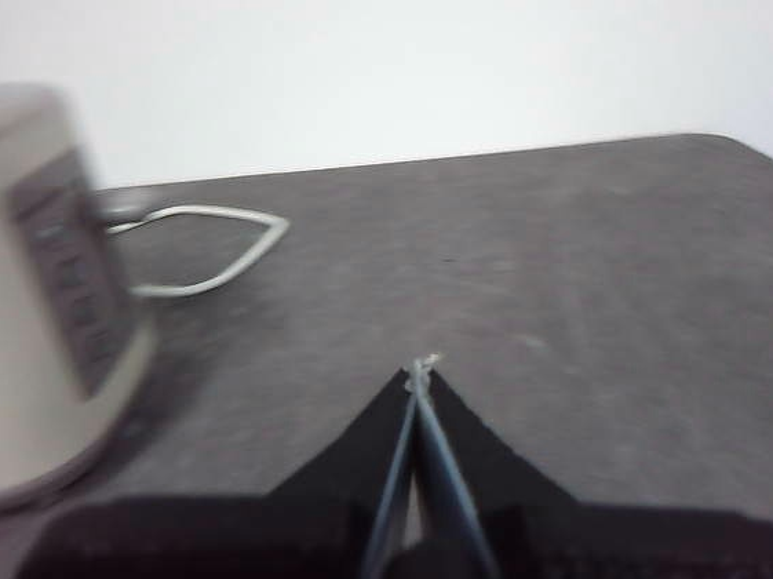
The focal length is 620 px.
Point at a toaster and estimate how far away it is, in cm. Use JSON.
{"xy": [44, 290], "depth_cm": 27.5}
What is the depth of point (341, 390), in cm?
36.8
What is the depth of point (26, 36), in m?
0.667
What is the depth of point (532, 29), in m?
0.686
